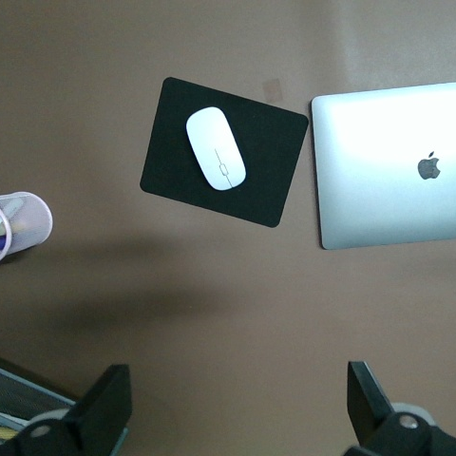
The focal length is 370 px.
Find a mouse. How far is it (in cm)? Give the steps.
Location: (215, 161)
Edges: (200, 110), (230, 188)
Span in pixels = √((230 - 200)² + (188 - 110)²) = 84 px
Physical span ≈ 11.1 cm
Depth = focal length × physical span / span in pixels = 370 × 11.1 / 84 = 48.9 cm
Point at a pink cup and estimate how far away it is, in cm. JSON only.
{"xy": [19, 222], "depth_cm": 47.4}
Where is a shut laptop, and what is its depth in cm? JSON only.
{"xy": [427, 161], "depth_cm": 50.0}
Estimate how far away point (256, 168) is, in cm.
51.6
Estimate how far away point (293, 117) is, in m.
0.501
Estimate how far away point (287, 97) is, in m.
0.498
